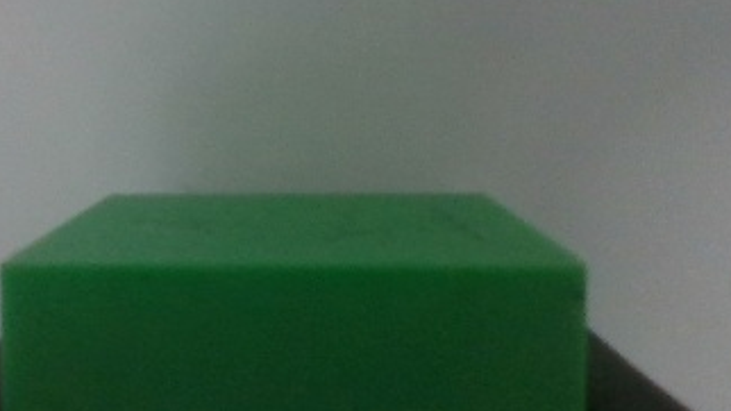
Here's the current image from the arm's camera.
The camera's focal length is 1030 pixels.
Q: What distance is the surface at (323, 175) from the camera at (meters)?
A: 0.163m.
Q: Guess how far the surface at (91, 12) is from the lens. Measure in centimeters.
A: 15.4cm.
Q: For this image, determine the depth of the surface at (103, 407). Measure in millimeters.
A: 92mm.
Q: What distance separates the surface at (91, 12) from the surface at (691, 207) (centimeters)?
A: 9.9cm.
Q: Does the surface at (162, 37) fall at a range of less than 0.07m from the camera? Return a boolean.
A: False
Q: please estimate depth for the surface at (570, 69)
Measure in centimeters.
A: 16.3cm.
